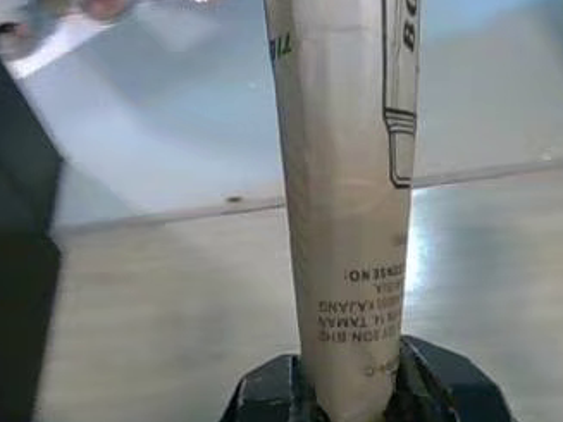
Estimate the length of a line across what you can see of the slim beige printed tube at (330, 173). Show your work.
Physical size ≈ 1.4 cm
Edge pixels: (284, 172), (411, 175)
Apparent size = √((411 - 284)² + (175 - 172)²) = 127 px
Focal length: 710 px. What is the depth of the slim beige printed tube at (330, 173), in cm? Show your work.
Distance = focal length × physical size / apparent size = 710 × 1.4 / 127 = 7.8 cm
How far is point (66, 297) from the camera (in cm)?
92.8
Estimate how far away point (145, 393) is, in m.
0.851
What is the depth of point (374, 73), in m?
0.070
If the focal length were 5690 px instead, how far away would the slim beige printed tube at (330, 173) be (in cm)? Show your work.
Distance = focal length × physical size / apparent size = 5690 × 1.4 / 127 = 62.7 cm
